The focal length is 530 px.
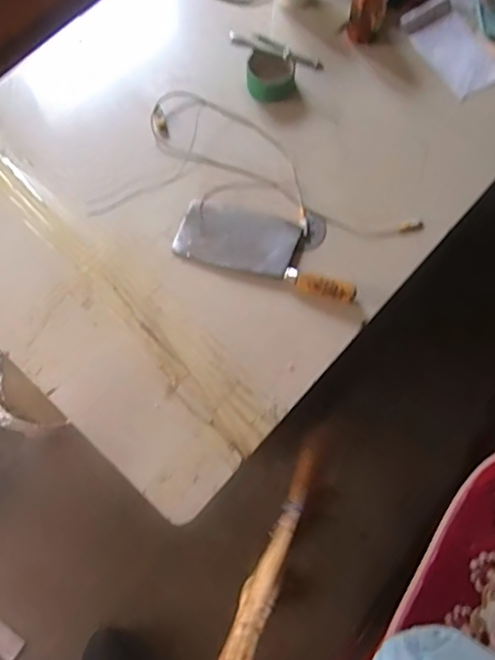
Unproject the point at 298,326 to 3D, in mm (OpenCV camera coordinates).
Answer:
(77, -5, 791)

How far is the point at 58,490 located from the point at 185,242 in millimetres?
679

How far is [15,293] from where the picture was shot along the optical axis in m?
0.837

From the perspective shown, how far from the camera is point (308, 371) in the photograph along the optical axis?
2.551 feet

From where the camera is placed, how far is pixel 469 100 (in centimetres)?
90.9

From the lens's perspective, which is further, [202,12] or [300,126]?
[202,12]

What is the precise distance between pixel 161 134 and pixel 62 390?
0.464m

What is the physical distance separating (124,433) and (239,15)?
815mm

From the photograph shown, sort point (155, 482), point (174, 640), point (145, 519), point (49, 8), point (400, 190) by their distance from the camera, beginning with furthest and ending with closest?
point (49, 8) → point (145, 519) → point (174, 640) → point (400, 190) → point (155, 482)

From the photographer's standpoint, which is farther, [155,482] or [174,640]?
[174,640]

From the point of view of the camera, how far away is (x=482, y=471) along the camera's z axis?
0.840 metres

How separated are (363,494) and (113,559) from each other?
54.2cm

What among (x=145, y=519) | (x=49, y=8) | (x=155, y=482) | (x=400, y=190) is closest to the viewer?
(x=155, y=482)

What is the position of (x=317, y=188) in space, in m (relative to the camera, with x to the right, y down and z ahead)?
(0.115, -0.232, 0.864)

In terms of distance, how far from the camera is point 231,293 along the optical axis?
0.818 metres

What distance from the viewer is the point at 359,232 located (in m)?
0.845

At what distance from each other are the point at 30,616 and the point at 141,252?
31.44 inches

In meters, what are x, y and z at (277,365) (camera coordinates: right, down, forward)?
(0.044, 0.052, 0.779)

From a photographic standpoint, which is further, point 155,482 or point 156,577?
point 156,577

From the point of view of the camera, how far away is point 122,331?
812mm

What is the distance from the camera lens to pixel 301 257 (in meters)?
0.827

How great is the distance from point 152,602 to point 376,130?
0.983 meters

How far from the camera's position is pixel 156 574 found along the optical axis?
107.2 centimetres
